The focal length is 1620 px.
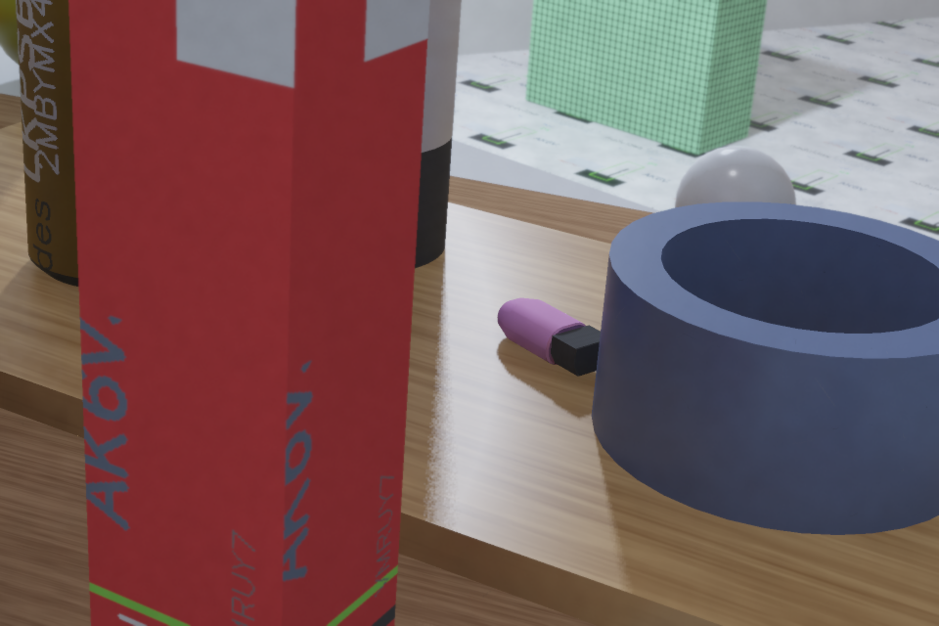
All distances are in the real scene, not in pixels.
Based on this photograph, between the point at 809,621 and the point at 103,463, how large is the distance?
164 mm

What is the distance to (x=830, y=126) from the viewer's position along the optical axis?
3296 millimetres

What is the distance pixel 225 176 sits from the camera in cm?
25.4

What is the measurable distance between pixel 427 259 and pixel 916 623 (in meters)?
0.224

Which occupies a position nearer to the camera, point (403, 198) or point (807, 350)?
point (403, 198)

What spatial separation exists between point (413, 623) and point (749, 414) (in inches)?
3.69

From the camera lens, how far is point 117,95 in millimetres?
259

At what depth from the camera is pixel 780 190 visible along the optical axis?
56.2 cm

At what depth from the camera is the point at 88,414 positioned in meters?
0.288

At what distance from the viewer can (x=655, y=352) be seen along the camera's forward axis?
399 mm

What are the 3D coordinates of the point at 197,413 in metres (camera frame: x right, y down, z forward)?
(-0.046, 0.017, 0.274)

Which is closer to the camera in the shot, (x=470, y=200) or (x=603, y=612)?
(x=603, y=612)

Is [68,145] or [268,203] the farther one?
[68,145]

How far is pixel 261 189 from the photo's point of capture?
0.251 metres

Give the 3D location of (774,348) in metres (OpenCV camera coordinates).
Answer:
(0.071, 0.008, 0.379)

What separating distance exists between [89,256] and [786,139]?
118.99 inches

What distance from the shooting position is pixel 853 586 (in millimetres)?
377
